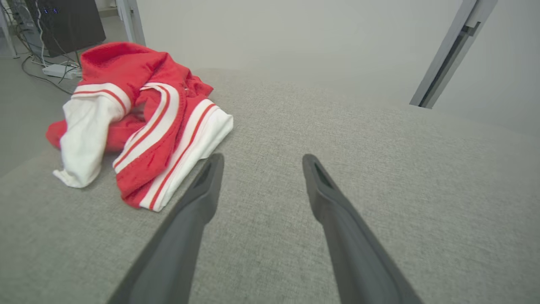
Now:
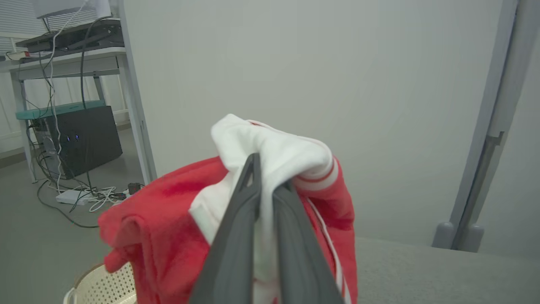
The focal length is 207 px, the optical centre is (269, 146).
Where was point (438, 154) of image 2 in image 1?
[416, 39]
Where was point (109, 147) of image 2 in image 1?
[92, 29]
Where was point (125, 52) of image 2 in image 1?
out of view
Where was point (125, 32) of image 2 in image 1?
out of view
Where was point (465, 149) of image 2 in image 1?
[442, 37]
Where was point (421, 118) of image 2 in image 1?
out of view
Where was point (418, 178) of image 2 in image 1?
[392, 63]
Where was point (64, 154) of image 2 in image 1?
[44, 26]
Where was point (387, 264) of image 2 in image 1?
[341, 92]
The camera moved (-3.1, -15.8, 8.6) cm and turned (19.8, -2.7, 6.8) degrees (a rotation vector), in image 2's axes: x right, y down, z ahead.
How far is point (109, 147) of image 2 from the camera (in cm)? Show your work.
Same point in image 1: (92, 29)
Lens distortion: too large to triangulate
Estimated depth ≈ 151.4 cm
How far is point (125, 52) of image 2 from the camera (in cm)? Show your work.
Same point in image 1: out of view, so can't triangulate
Estimated depth ≈ 71.2 cm
